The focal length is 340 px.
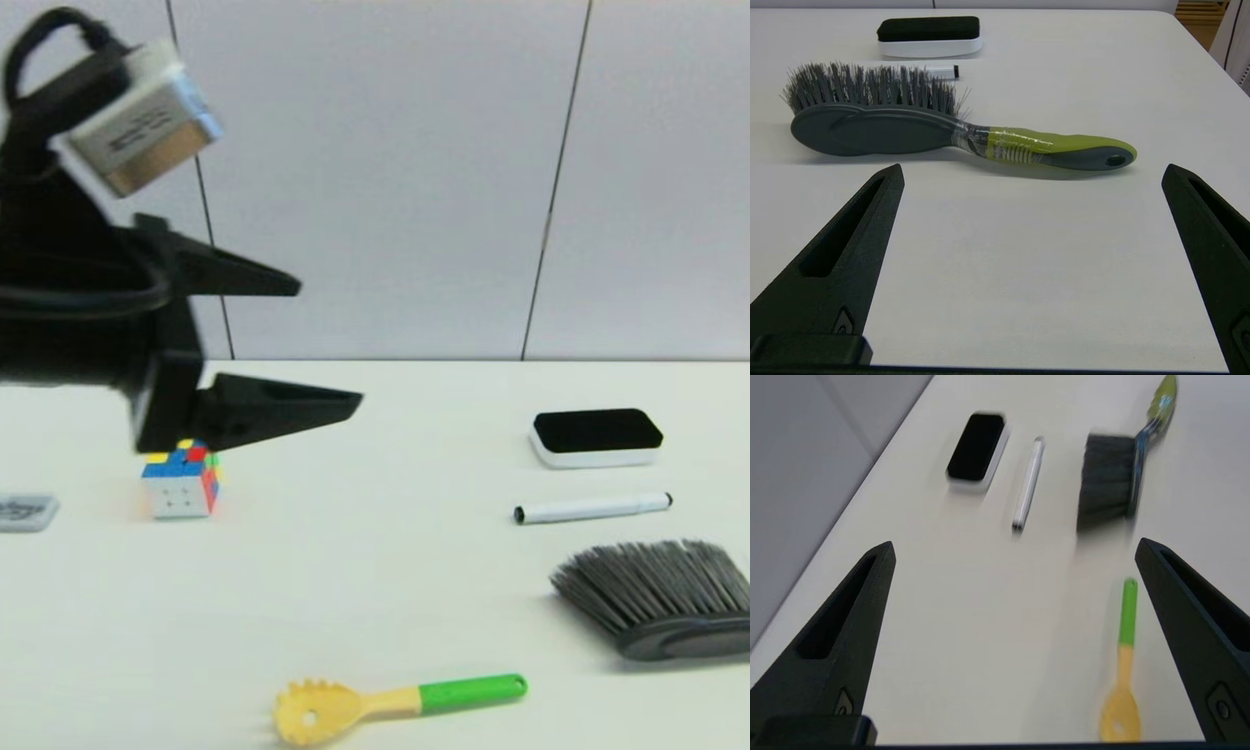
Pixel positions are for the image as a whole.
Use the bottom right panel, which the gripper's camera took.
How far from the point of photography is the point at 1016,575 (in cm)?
40.3

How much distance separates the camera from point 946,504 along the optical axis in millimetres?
476

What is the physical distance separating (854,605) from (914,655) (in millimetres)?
318

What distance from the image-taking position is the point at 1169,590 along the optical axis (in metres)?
0.10

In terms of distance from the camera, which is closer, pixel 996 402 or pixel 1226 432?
pixel 1226 432

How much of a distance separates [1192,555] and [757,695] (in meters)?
0.40

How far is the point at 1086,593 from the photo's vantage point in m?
0.38

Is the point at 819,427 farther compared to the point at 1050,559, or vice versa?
the point at 819,427

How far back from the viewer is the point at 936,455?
0.53 metres

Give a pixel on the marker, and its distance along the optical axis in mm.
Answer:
(1028, 485), 455 mm

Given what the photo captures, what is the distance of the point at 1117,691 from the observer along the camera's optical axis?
1.040ft

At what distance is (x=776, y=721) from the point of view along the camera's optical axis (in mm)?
57

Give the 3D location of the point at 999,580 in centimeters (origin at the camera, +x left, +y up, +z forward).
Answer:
(0.1, -2.1, 40.6)

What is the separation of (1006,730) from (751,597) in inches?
13.87

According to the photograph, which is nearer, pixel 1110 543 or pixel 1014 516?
pixel 1110 543

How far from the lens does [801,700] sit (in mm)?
63

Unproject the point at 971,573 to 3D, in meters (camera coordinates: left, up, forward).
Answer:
(0.035, -0.013, 0.418)

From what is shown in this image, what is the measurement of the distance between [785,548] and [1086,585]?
0.39 metres
